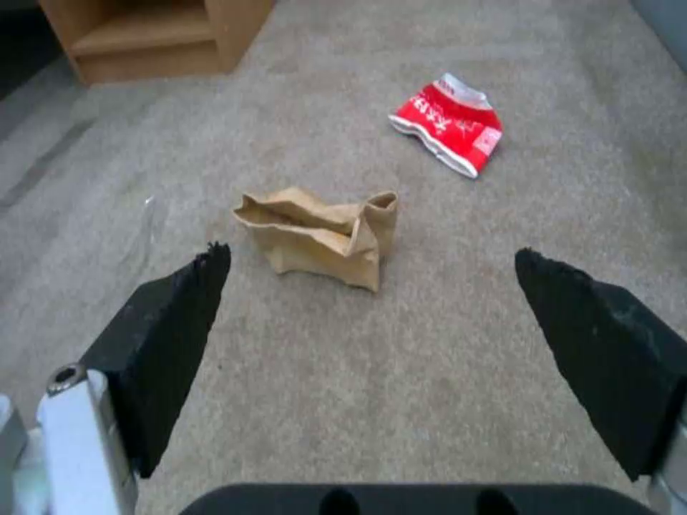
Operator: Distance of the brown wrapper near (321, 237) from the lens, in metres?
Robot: 0.352 metres
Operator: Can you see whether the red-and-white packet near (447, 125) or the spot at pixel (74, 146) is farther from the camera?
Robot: The spot at pixel (74, 146)
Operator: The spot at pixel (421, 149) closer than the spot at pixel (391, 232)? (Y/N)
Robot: N
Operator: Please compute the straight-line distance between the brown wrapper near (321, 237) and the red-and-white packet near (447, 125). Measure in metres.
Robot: 0.280 metres
